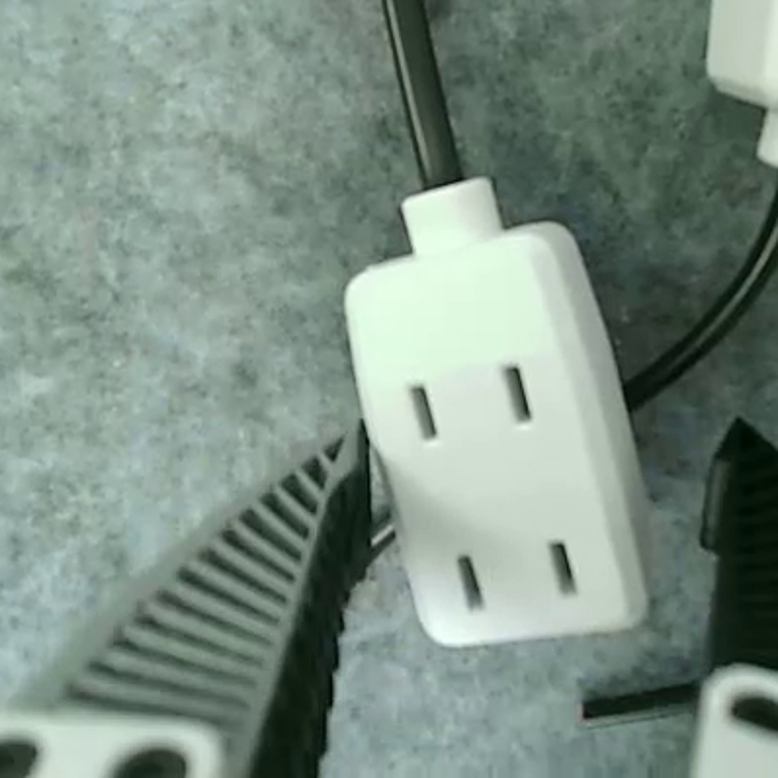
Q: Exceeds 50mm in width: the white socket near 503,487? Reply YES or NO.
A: NO
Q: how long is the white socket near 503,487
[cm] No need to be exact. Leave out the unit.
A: 5
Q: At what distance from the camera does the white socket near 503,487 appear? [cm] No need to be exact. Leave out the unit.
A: 10
